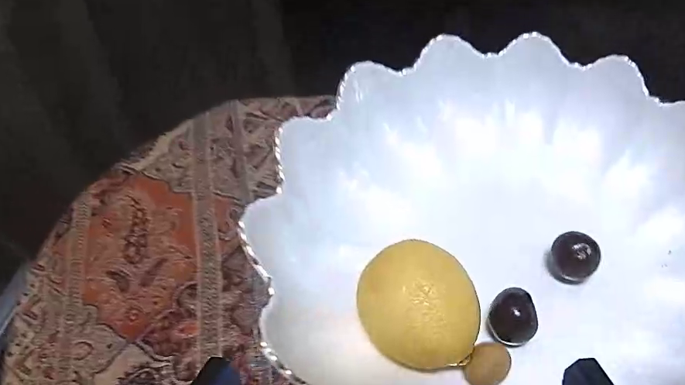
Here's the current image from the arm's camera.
In this wrist-camera image, is the white scalloped bowl @ (469, 152) closer to the camera than the yellow fruit @ (417, 303) or farther from it?
[A] farther [B] closer
[A] farther
In the image, to move the yellow fruit @ (417, 303) to the small round tan fruit @ (486, 369), is the direction down or up?
[A] up [B] down
[B] down
Does the yellow fruit @ (417, 303) measure wider than 10 cm?
[A] Yes [B] No
[B] No
If the yellow fruit @ (417, 303) were slid to the white scalloped bowl @ (469, 152), which way would it move in the image, down or up?
[A] up [B] down
[A] up
